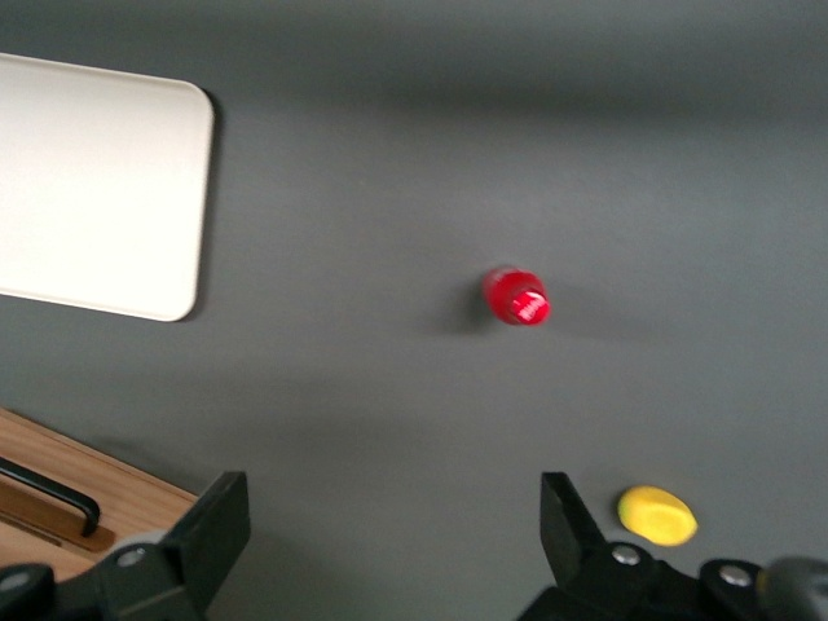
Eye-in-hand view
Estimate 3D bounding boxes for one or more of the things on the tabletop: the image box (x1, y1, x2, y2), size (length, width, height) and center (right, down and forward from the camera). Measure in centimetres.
1. red bottle: [483, 267, 551, 326], [4.0, 3.9, 18.4], [8.9, -1.9, 47.4] cm

